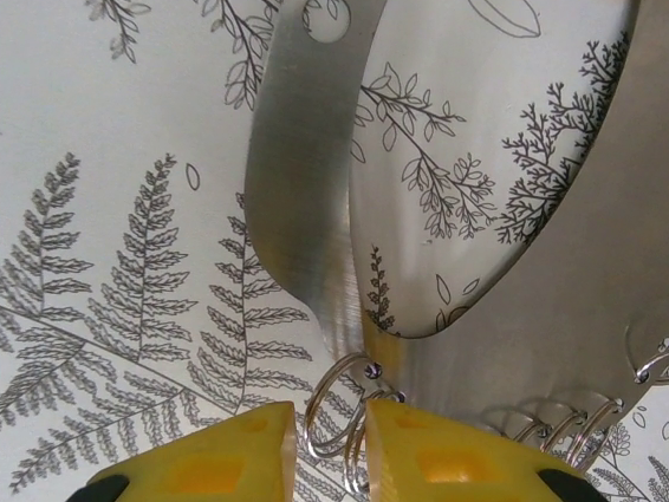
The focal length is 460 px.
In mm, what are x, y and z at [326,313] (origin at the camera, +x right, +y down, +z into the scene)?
(-2, 14, 103)

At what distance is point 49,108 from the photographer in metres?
0.08

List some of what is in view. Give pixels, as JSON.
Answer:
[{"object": "small wire ring", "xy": [349, 454]}]

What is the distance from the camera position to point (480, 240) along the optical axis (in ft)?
0.34

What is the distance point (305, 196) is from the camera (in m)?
0.10

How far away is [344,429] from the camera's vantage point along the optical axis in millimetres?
111

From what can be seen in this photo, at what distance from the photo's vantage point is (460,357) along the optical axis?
11.1cm

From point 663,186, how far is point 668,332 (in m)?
0.04

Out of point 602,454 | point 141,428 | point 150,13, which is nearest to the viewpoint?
point 150,13

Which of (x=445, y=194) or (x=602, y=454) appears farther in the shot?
(x=602, y=454)

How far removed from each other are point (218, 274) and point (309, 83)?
43 mm

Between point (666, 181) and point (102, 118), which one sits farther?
point (666, 181)

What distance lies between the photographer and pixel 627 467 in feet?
0.42

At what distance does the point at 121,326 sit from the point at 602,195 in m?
0.11

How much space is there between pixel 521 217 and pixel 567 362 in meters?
0.04

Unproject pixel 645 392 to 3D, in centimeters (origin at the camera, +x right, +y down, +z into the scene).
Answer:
(8.2, 3.8, 12.3)

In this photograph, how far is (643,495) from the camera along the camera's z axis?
132 mm

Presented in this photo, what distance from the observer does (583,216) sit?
10.6 cm
